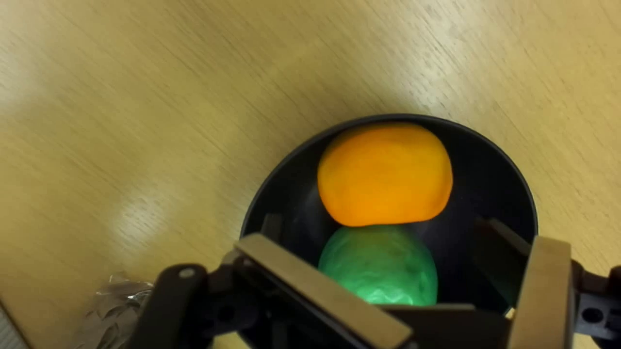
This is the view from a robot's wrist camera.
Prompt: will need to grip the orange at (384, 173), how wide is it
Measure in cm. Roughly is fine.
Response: around 8 cm

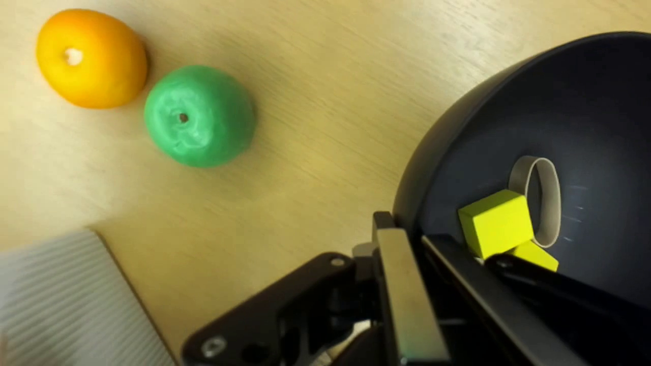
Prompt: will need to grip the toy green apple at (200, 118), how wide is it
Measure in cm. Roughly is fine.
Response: around 8 cm

